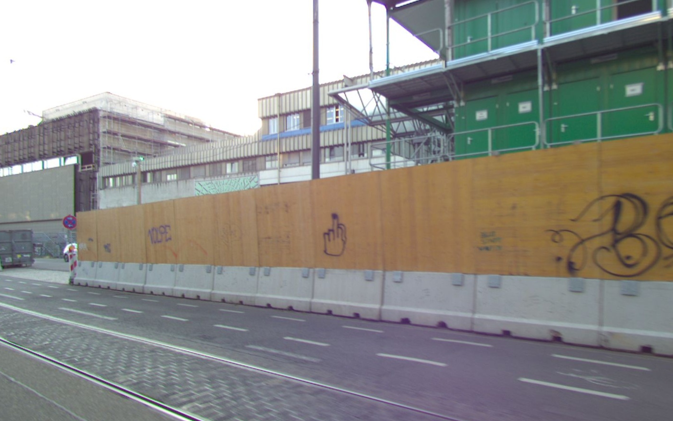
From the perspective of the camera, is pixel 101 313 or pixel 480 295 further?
pixel 101 313

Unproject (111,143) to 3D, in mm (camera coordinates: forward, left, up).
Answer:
(65847, 30854, 8847)

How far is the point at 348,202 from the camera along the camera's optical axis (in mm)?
10234

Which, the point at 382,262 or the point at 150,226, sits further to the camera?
the point at 150,226

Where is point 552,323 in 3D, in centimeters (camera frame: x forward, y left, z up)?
(736, -340, -172)

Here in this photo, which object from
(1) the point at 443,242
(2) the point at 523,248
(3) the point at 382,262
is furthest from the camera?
(3) the point at 382,262

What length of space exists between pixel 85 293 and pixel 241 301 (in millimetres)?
8052

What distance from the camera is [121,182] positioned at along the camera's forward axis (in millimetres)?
61493

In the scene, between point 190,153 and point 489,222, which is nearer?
point 489,222

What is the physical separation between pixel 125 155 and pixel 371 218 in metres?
65.7

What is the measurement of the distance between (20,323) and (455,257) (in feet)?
29.3

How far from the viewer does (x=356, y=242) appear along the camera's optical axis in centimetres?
1011

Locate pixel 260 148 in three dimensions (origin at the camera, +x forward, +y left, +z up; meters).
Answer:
(48.74, 7.73, 6.12)

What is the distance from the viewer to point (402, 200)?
30.7 feet

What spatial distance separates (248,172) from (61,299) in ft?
118

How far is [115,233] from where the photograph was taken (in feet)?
58.5

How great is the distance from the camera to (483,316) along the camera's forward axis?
810 cm

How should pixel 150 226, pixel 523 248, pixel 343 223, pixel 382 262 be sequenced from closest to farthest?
pixel 523 248
pixel 382 262
pixel 343 223
pixel 150 226

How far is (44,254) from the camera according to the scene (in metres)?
54.4

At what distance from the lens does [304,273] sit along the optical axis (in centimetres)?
1111

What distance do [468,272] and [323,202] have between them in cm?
371

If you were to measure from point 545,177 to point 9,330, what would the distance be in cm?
999

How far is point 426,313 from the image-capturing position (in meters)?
8.83
